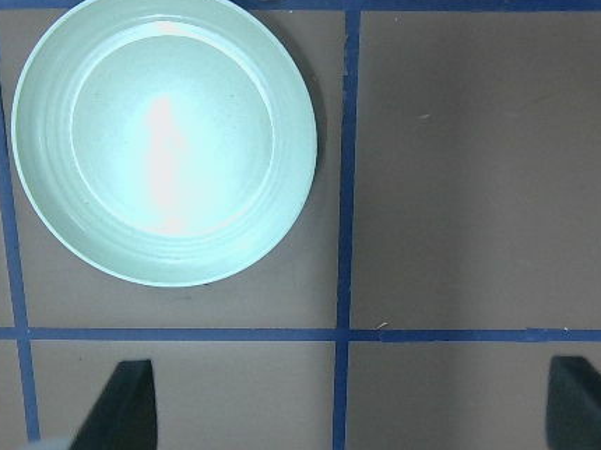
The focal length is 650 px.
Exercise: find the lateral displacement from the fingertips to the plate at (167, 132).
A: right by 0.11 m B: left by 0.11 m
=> B
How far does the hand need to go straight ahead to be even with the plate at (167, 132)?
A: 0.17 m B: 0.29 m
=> B
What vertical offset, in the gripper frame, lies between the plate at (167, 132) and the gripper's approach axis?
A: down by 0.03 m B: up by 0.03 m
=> B
